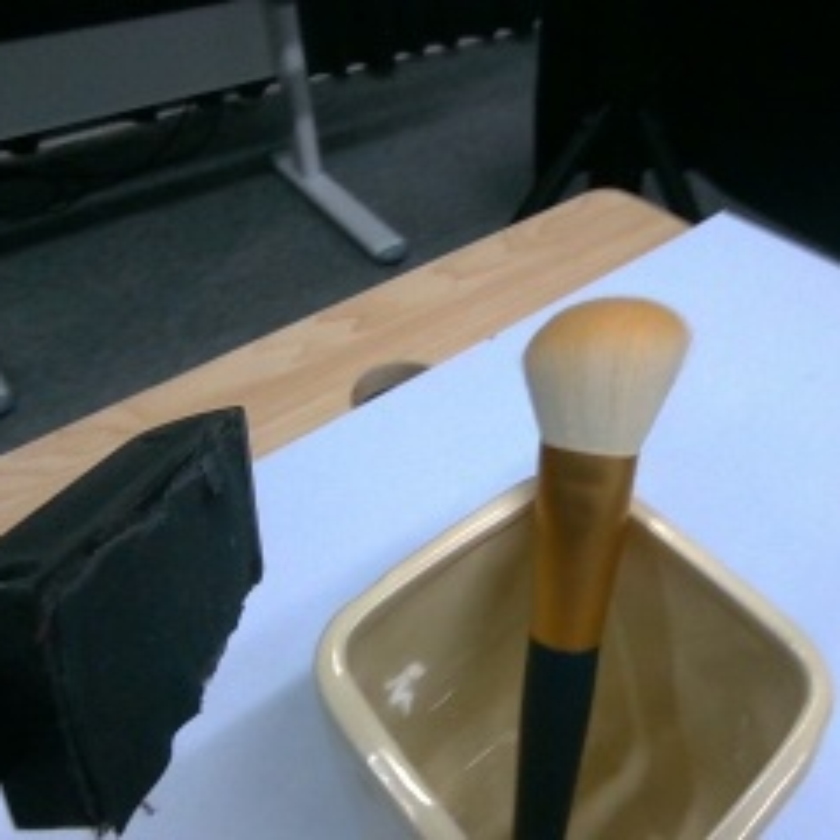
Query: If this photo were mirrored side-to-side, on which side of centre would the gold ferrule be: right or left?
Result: left
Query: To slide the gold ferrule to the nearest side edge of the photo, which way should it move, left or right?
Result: right
